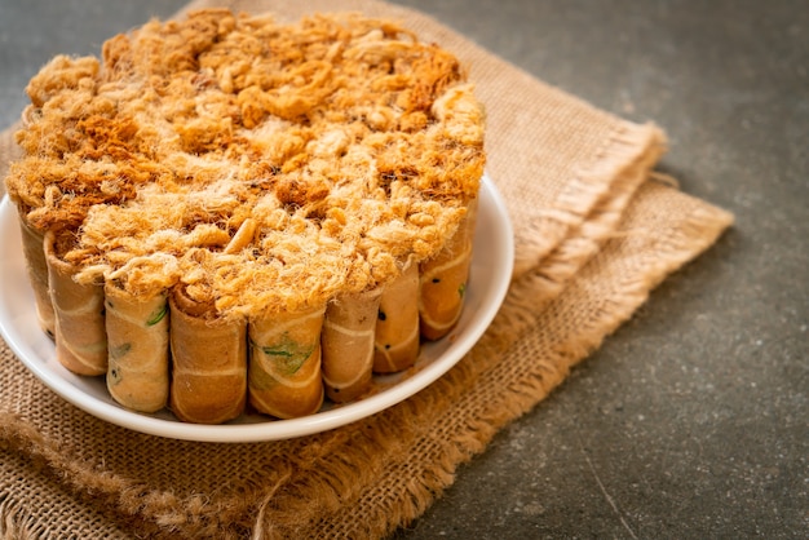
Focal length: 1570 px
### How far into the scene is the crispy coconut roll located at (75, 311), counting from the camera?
486 mm

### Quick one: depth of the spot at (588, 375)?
564 mm

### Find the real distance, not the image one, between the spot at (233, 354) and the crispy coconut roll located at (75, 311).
51 mm

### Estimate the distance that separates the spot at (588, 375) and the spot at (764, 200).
131 mm

